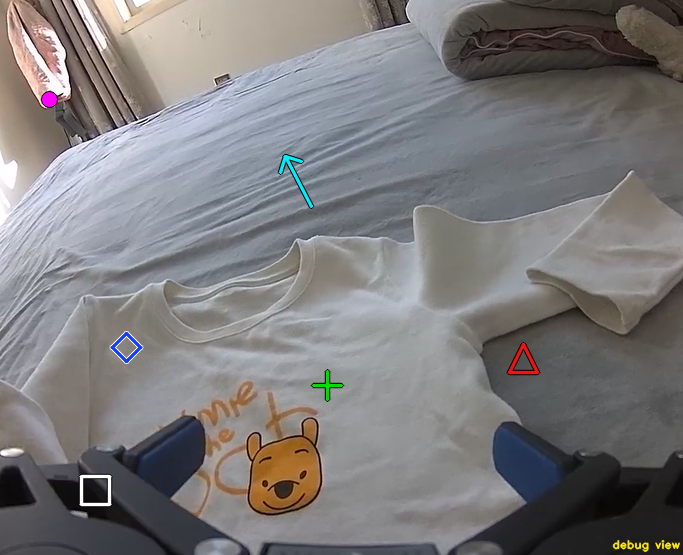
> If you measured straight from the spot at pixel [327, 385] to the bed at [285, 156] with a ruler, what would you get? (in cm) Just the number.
42.3
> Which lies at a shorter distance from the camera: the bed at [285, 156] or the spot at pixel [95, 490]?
spot at pixel [95, 490]
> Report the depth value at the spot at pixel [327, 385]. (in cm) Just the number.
27.0
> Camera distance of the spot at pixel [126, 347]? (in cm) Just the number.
36.0
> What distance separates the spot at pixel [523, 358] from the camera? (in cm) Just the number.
24.4
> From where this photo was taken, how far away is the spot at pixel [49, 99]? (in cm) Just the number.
186.0
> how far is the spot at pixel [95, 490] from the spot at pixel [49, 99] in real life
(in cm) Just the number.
254.2
